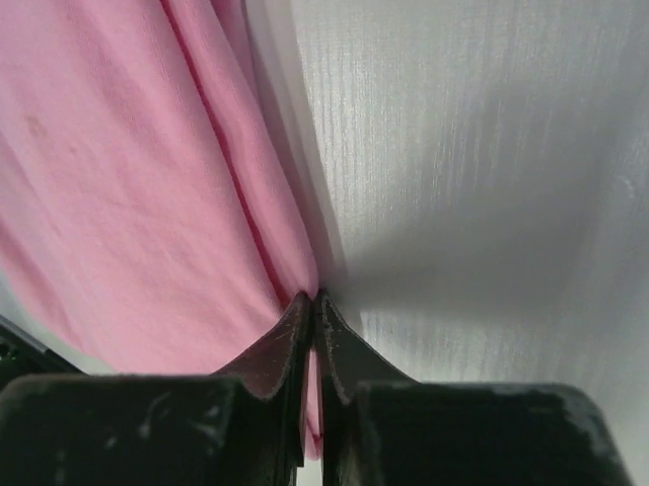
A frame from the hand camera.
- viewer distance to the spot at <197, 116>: 12.2 centimeters
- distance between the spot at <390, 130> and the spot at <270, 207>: 4.5 centimeters
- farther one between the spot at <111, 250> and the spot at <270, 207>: the spot at <111, 250>
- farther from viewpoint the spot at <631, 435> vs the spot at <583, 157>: the spot at <631, 435>
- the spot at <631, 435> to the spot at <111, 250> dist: 20.6 centimeters
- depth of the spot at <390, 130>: 10.3 centimeters
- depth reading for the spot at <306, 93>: 10.8 centimeters
